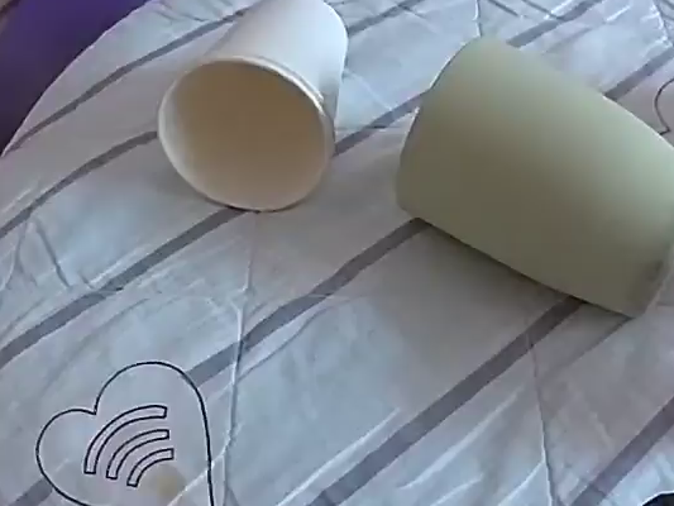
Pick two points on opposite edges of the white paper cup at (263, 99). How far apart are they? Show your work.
True size ~ 6.7 cm
Edges: (211, 47), (329, 165)
Size in pixels = sqrt((329 - 211)**2 + (165 - 47)**2) = 167 px
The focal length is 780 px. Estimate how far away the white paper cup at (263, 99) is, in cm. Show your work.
Depth = focal length * true size / size in pixels = 780 * 6.7 / 167 = 31.3 cm
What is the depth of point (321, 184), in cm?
34.1
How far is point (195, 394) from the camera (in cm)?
28.1
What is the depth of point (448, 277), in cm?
30.3
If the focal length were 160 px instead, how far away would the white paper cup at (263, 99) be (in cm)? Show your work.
Depth = focal length * true size / size in pixels = 160 * 6.7 / 167 = 6.4 cm
